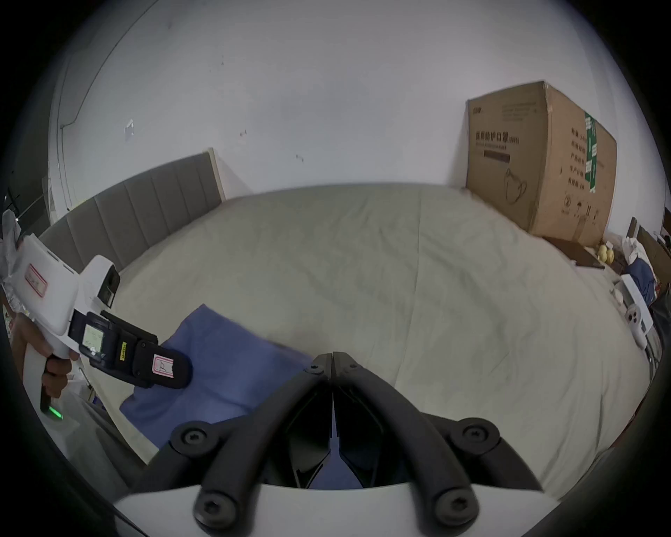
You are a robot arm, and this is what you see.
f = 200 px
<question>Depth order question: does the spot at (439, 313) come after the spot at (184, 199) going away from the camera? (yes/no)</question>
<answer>No</answer>
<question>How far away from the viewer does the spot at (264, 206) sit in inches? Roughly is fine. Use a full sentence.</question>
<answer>The spot at (264, 206) sits 31in from the camera.</answer>
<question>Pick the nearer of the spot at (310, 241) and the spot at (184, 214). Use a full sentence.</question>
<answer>Between the spot at (184, 214) and the spot at (310, 241), the nearer to the camera turns out to be the spot at (310, 241).</answer>
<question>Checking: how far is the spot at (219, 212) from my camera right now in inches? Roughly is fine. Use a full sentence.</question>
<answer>The scene depth at the spot at (219, 212) is 34in.</answer>
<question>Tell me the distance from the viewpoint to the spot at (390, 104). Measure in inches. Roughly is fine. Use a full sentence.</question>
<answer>The camera is separated from the spot at (390, 104) by 29in.</answer>
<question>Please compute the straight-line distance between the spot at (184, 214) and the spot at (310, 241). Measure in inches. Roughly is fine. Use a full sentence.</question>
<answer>Taking depth into account, the spot at (184, 214) and the spot at (310, 241) are 34in apart.</answer>
